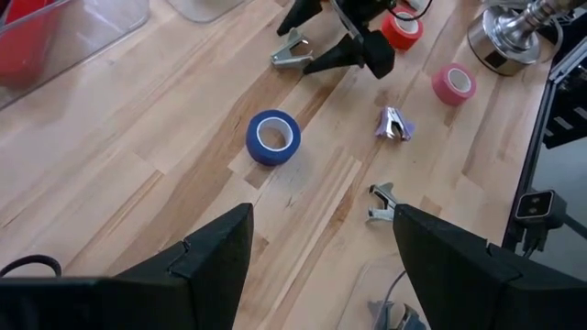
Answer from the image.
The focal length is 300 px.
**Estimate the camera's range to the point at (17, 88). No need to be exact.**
~30 centimetres

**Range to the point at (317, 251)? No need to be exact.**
~33 centimetres

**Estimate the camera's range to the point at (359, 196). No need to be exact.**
~37 centimetres

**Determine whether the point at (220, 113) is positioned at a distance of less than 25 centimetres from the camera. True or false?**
false

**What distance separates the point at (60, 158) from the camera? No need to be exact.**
~29 centimetres

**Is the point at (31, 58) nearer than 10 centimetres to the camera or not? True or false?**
false

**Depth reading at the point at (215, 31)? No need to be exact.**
~39 centimetres

